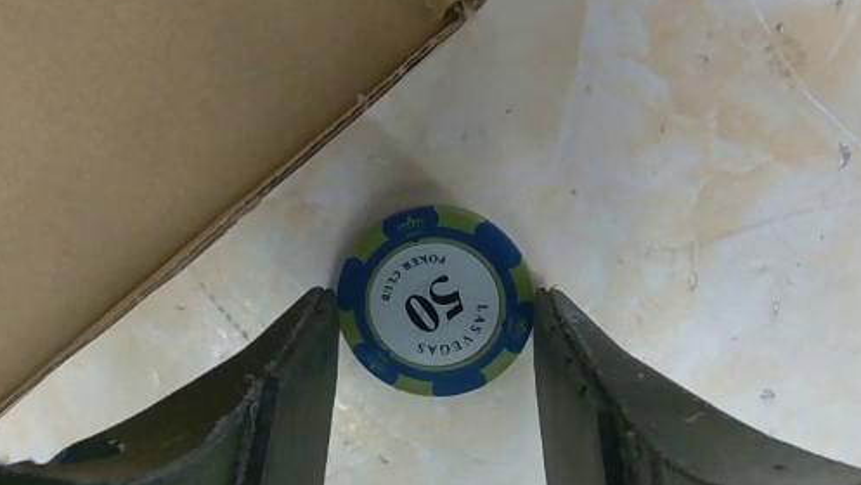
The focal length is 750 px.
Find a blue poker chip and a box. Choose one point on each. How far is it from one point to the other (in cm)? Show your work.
Blue poker chip: pixel (435, 290), depth ≈ 14.9 cm
Box: pixel (58, 6), depth ≈ 14.4 cm
Gap in the image plane ≈ 9.2 cm
Depth gap = 14.9 - 14.4 = 0.5 cm
Straight-line distance = √(gap in the image plane² + depth gap²) = √(9.2² + 0.5²) = 9.2 cm
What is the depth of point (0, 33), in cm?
14.6
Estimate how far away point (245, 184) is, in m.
0.15
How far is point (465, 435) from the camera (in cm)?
16.1
